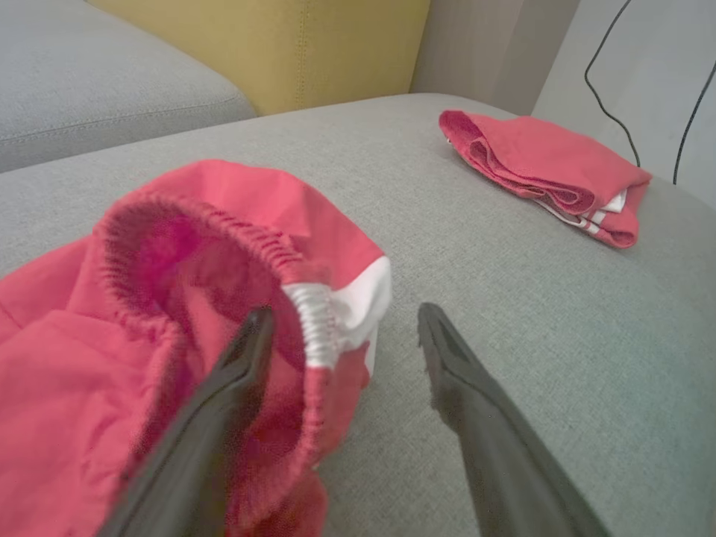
(1) distance the point at (x=35, y=95) and the point at (x=432, y=206)
Answer in cm. Reply in plain English.
Solution: approx 50.2 centimetres
(2) What's the z-distance of the point at (x=699, y=78) from the camera? Answer in cm. Reply in plain English.
Solution: The camera is 65.5 centimetres from the point at (x=699, y=78).
(3) How much farther into the scene does the point at (x=35, y=95) lie than the point at (x=571, y=271)? Answer in cm. Reply in plain English.
Solution: My estimate is 14.6 centimetres.
(4) What distance separates the point at (x=432, y=206) from the camera? Answer in cm. Reply in plain English.
Solution: 28.6 centimetres or so.
(5) For this image, determine the depth of the point at (x=522, y=79). Answer in cm. Reply in plain English.
Solution: Around 71.6 centimetres.
(6) From where this photo was taken, how far away is the point at (x=570, y=57)? Answer in cm. Reply in plain English.
Solution: Estimated at 77.2 centimetres.
(7) How far apart, point to point, are the point at (x=699, y=78) and the point at (x=522, y=79)? Answer in cm. Reply in plain English.
Solution: I'd say 31.4 centimetres.
